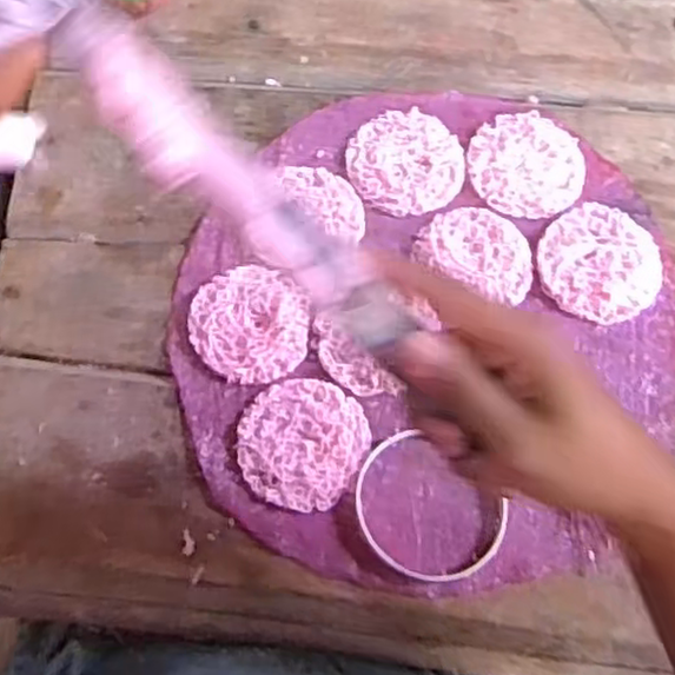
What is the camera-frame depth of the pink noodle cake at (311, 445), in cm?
50.9
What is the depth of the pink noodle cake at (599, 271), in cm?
55.6
